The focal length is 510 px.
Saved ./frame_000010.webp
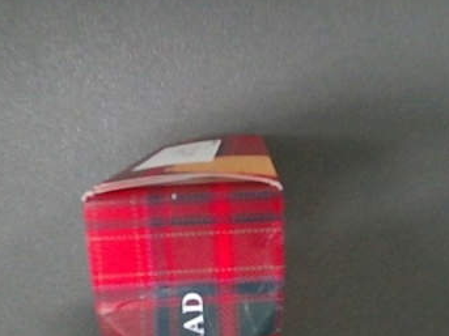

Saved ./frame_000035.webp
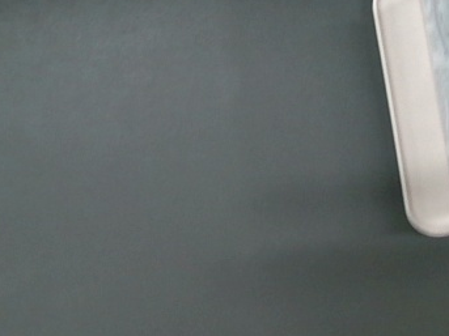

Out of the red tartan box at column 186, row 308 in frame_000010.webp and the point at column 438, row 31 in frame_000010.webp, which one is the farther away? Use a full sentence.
Out of the red tartan box at column 186, row 308 in frame_000010.webp and the point at column 438, row 31 in frame_000010.webp, the one further from the camera is the point at column 438, row 31 in frame_000010.webp.

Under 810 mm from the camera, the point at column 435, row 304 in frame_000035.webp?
Yes

